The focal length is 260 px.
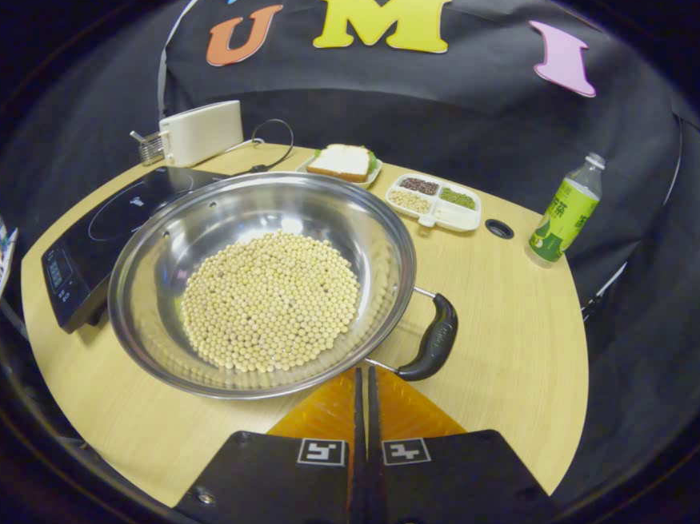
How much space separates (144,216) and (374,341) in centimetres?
35.8

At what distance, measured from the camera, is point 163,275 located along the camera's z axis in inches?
8.26

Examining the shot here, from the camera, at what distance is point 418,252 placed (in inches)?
12.71

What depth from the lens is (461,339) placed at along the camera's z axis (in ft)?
0.741

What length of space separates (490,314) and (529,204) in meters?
0.521

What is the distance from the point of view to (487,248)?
1.118 feet

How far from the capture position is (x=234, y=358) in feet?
0.588

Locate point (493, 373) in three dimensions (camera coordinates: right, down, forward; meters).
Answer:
(0.134, 0.119, 0.194)

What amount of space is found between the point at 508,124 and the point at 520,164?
0.126 meters

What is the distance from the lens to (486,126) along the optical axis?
481 mm

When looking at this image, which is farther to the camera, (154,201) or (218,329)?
(154,201)

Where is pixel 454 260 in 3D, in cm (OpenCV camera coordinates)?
(13.6, -0.2, 31.6)

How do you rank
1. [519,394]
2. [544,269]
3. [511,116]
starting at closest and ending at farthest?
1. [519,394]
2. [544,269]
3. [511,116]

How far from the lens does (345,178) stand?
0.421 m

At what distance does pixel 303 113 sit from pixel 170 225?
59.2 centimetres

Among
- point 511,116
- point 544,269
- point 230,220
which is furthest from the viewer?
point 511,116

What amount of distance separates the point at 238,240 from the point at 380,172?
0.359m

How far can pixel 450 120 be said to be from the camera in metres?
0.507

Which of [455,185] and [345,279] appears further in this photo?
[455,185]

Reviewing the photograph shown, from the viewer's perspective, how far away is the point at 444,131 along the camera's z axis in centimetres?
53.5

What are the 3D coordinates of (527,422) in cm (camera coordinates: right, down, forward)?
(16.0, 16.5, 14.7)

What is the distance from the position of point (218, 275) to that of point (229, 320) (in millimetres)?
58

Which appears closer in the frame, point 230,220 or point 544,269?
point 230,220
